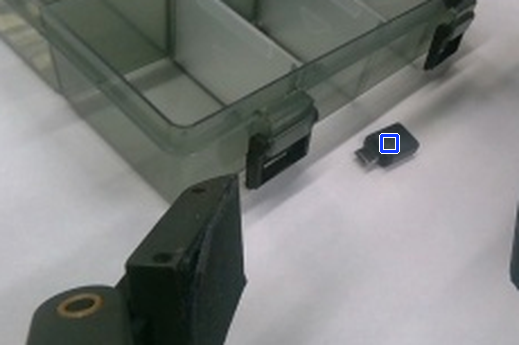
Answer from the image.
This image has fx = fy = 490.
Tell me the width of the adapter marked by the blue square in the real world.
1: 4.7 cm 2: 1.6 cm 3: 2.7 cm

2

